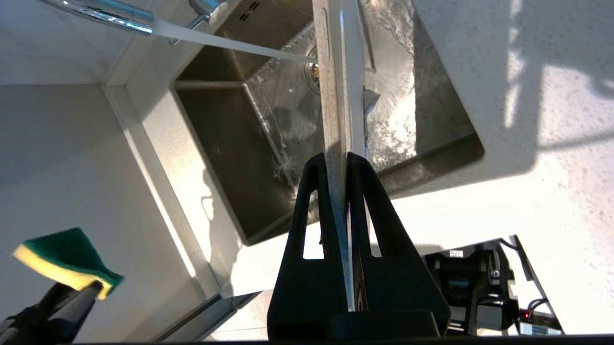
the point at (x=174, y=127) range from camera = 78.3 cm.
line length the point at (x=184, y=100) to the point at (x=53, y=42) = 26.4 cm.
the point at (x=174, y=127) to the point at (x=390, y=154) straight line = 53.3 cm.
the point at (x=184, y=100) observed depth = 72.6 cm.
the point at (x=459, y=307) z distance from camera = 104.0 cm.
